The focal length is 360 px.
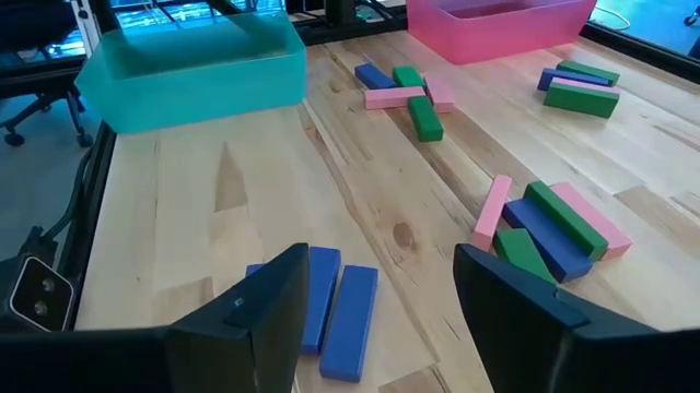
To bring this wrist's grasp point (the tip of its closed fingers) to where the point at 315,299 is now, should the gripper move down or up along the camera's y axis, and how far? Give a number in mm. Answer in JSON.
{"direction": "down", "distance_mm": 51}

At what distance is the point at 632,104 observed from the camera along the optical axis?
43.8cm

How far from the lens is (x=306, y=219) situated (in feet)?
1.02

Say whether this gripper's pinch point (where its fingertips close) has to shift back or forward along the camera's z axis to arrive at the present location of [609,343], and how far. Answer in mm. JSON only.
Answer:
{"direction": "back", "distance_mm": 58}

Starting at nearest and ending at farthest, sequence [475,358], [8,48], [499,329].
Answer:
[499,329], [475,358], [8,48]

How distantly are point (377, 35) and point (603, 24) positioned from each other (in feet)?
1.22

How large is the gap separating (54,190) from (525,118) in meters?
2.03

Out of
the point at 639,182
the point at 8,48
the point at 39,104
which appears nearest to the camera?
the point at 639,182

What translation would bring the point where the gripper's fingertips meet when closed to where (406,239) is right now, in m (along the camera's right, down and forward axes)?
(0.029, 0.017, 0.184)

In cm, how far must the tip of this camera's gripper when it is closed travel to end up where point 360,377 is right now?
13.1

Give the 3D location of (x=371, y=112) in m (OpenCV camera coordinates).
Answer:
(0.017, -0.104, 0.440)

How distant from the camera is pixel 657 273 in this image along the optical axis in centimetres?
26.2

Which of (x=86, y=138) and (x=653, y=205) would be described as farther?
(x=86, y=138)

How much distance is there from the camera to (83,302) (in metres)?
0.26

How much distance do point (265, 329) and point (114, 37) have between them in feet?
1.93

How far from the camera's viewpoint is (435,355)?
224mm

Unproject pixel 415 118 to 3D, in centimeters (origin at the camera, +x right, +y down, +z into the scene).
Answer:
(6.6, -9.0, 40.8)

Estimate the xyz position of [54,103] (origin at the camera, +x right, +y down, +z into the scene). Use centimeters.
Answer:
(-195.2, -60.2, 225.8)

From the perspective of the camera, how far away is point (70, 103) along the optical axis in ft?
6.64

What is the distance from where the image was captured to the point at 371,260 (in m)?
0.28

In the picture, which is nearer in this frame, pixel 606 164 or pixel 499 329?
pixel 499 329

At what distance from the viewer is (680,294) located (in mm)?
250

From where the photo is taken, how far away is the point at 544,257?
0.27 meters

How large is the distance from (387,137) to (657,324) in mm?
280

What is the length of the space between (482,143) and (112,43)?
51.0 cm

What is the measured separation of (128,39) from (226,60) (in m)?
0.13

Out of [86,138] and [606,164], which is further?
[86,138]
